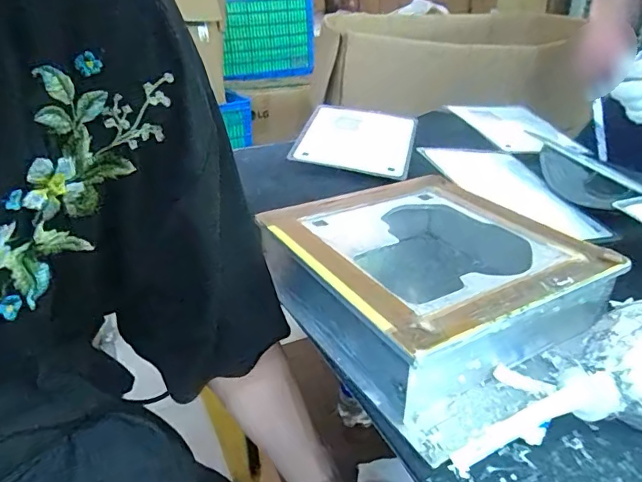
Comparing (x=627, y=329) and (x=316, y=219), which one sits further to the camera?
(x=316, y=219)

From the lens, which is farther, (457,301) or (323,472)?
(323,472)

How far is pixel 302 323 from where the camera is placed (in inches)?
15.27

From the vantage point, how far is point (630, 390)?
10.42 inches

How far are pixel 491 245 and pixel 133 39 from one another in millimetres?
344

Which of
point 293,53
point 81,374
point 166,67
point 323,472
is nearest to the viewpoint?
point 166,67

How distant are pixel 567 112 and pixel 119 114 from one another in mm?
737

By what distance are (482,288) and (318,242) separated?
12.2cm

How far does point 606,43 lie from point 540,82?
0.14 m

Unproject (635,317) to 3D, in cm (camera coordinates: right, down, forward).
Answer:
(18.0, 4.4, 28.3)

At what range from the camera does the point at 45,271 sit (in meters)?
0.28

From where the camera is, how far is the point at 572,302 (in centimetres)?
34.4

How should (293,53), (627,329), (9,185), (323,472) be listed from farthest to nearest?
(293,53), (323,472), (627,329), (9,185)

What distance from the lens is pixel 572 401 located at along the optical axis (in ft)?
0.90

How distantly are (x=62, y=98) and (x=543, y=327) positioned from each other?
1.058ft

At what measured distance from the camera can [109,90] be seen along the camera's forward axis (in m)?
0.24

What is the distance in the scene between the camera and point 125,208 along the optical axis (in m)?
0.29

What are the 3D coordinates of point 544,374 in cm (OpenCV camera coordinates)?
(14.9, 8.9, 32.8)

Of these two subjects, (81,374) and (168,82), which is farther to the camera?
(81,374)

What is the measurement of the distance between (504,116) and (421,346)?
57.8 cm

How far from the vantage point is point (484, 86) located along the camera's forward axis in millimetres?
887

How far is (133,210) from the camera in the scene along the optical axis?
29.7cm

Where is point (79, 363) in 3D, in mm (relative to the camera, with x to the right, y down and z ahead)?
(-179, 91, 365)
